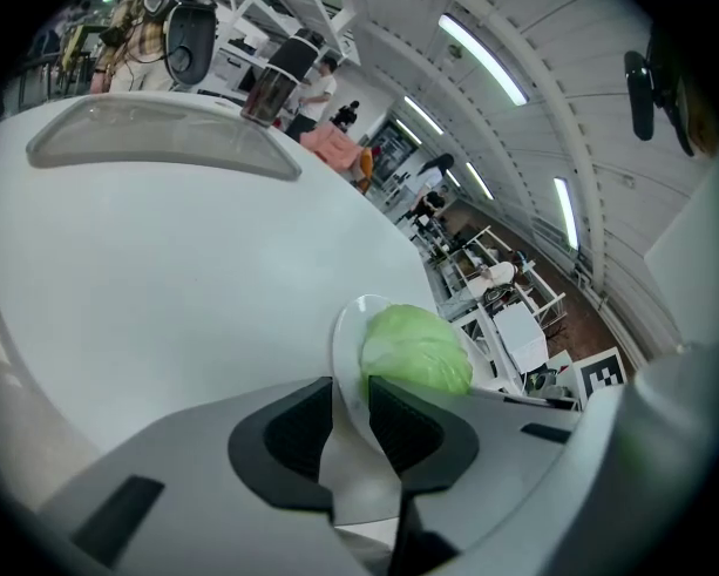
point (379,248) distance from viewpoint (m)	0.329
point (380,277) distance from viewpoint (m)	0.259
point (409,365) distance from viewpoint (m)	0.111
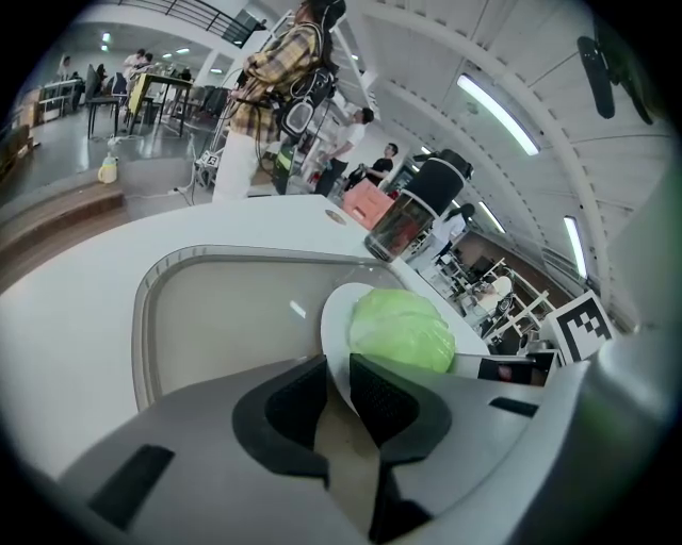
point (200,347) distance from viewpoint (m)	0.070
point (457,298) distance from viewpoint (m)	4.042
point (240,265) distance from viewpoint (m)	0.126
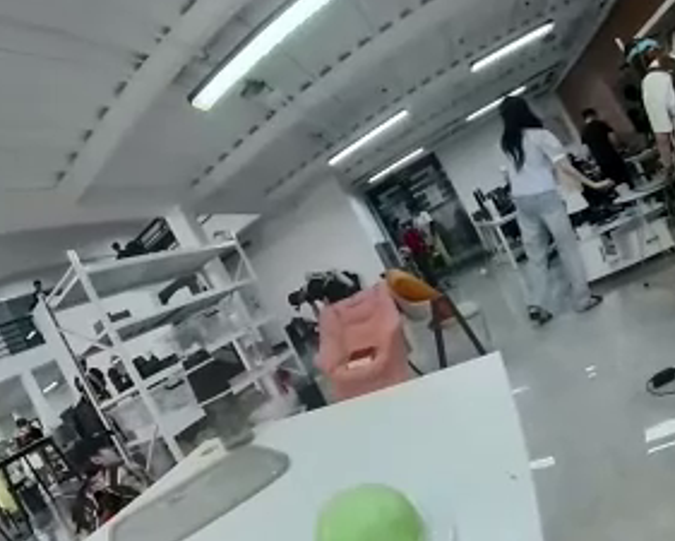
point (351,330) distance from viewpoint (m)	2.910
point (277,409) distance from viewpoint (m)	3.245
point (116,145) distance from viewpoint (m)	2.453
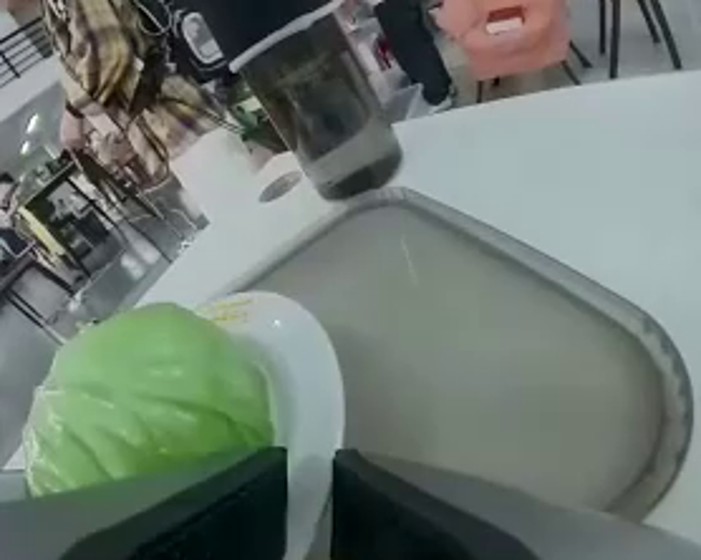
point (651,283) distance from viewpoint (m)	0.143
point (558,493) distance from viewpoint (m)	0.106
point (583,389) distance from viewpoint (m)	0.124
